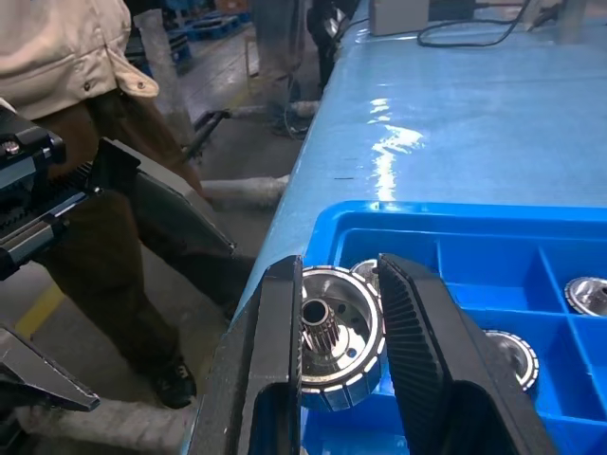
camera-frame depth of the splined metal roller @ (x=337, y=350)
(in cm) 10.9
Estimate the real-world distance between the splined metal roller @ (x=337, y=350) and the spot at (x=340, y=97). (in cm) 49.4
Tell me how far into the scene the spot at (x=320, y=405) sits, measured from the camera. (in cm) 10.8
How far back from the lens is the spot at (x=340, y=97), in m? 0.546
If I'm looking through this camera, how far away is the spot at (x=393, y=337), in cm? 8.4
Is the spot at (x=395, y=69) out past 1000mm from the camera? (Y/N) N
